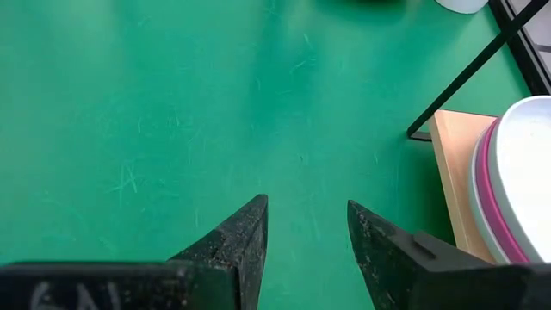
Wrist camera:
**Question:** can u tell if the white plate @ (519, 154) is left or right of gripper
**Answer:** right

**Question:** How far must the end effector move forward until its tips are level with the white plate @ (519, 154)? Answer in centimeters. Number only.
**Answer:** 9.5

